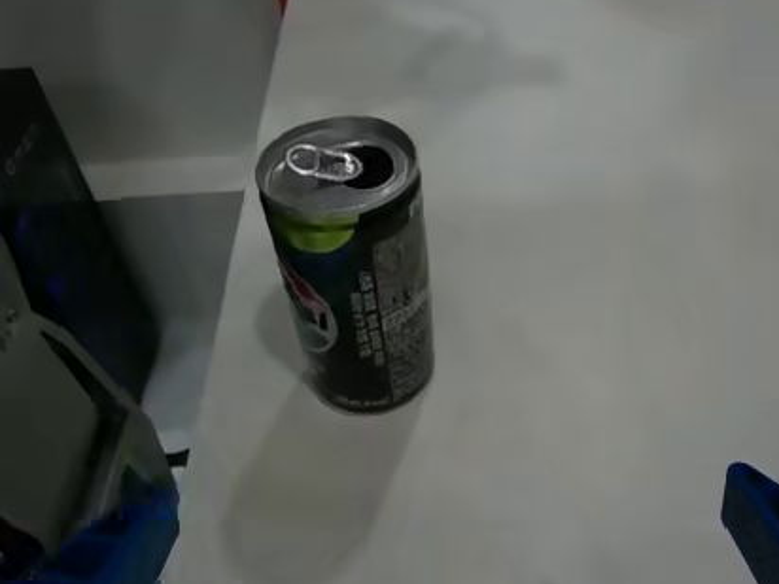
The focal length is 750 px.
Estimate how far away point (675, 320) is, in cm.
32.1
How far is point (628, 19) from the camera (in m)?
0.518
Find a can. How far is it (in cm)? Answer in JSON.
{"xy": [348, 229], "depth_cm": 22.1}
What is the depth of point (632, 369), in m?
0.303
